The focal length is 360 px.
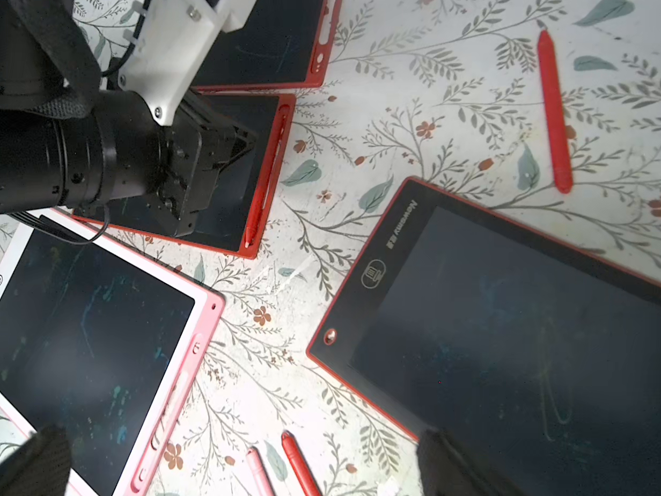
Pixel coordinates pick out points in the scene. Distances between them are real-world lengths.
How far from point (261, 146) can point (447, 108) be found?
0.147m

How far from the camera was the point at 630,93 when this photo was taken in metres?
0.274

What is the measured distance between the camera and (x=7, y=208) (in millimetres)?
128

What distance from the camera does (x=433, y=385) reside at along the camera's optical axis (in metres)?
0.247

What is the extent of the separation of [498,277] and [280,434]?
17.4 centimetres

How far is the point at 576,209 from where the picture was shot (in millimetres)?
262

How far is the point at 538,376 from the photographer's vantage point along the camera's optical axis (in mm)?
240

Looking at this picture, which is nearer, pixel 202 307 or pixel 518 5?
pixel 202 307

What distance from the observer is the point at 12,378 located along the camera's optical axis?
29.9 centimetres

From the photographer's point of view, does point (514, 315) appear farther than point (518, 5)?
No

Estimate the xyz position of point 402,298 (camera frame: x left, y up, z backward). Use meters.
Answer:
(-0.045, -0.032, -0.262)

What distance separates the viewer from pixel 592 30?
289 millimetres

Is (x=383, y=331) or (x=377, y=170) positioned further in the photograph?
(x=377, y=170)

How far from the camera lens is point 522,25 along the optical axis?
29.9cm

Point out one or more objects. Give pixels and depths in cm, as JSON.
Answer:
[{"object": "pink tablet", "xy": [85, 336], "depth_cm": 29.5}, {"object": "big red tablet", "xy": [531, 371], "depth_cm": 24.1}]

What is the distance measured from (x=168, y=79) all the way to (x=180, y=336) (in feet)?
0.621

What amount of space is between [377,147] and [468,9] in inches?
4.87

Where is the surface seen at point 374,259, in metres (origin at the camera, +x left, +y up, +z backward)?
(-0.028, -0.007, -0.272)
